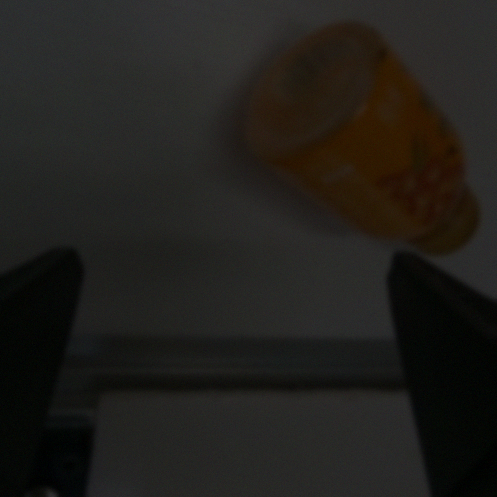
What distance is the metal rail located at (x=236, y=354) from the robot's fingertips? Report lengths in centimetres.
16.0 centimeters
